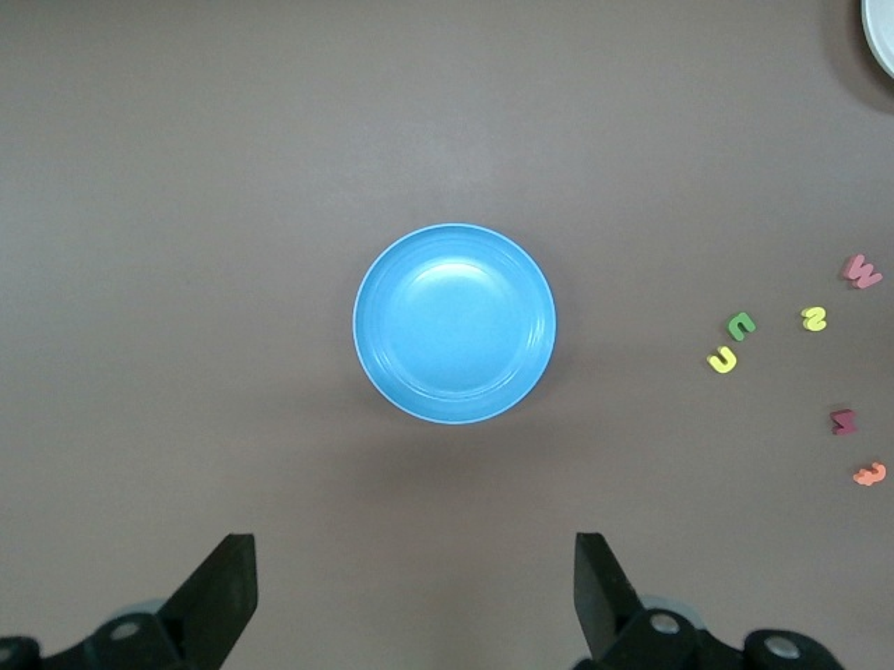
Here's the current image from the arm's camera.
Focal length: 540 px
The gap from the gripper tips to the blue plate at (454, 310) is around 390 millimetres.
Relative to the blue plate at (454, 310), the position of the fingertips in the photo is lower.
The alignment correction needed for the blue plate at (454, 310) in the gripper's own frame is 13 millimetres to the right and 59 millimetres up.
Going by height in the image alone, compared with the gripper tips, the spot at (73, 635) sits lower.
